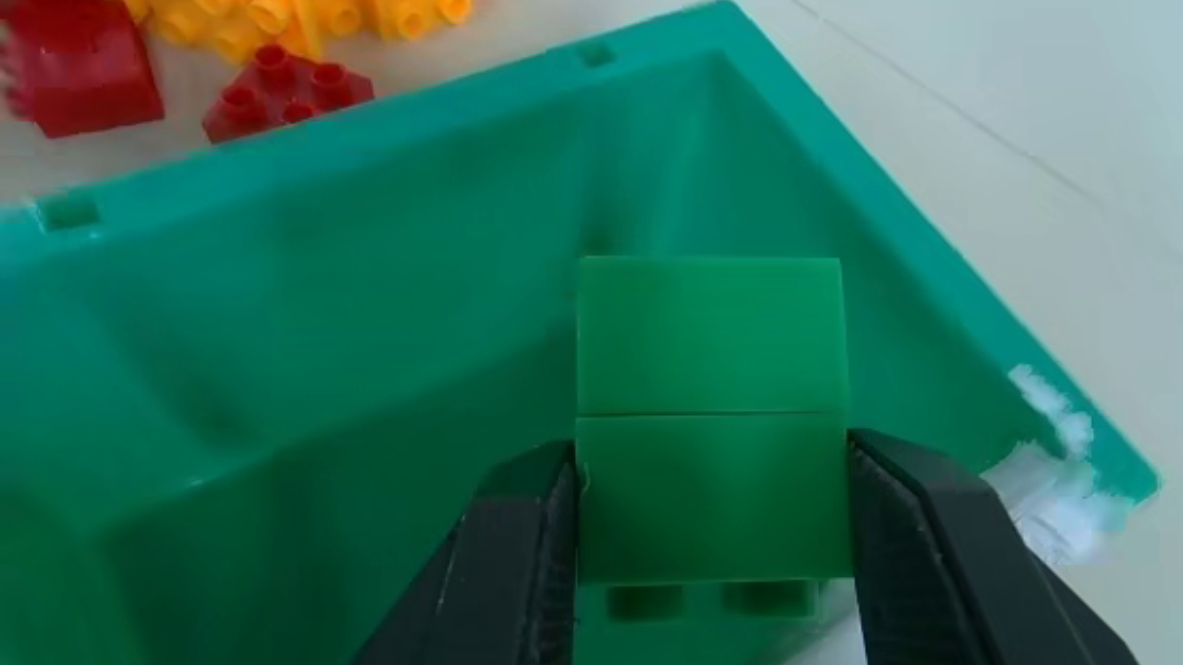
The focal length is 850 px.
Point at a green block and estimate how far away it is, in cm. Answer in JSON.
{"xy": [712, 442], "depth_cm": 9.4}
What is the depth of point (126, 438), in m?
0.154
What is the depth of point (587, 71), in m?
0.156
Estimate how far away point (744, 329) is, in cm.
9.7
